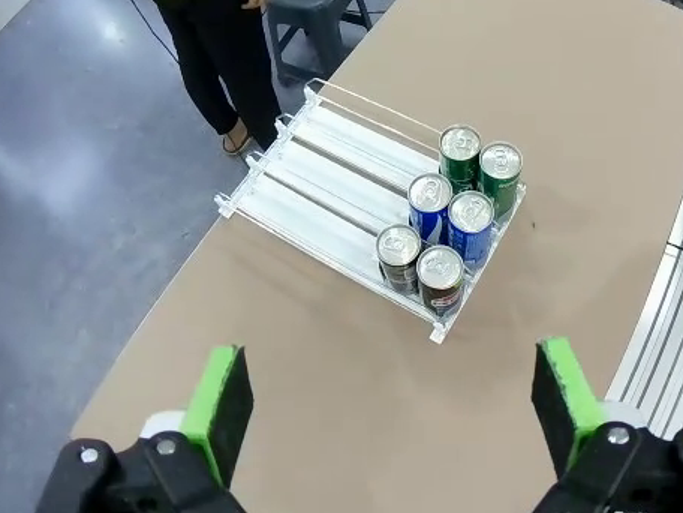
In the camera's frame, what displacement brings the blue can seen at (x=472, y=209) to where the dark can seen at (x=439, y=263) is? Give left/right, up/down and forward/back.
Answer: left by 1.5 in / down by 2.3 in / back by 0.4 in
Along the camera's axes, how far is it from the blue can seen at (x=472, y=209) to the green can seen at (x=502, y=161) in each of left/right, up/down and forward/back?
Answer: right by 1.6 in / up by 2.2 in / forward by 1.1 in
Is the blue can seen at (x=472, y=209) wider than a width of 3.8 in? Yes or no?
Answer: no
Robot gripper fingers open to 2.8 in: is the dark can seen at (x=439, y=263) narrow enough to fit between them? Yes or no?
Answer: yes
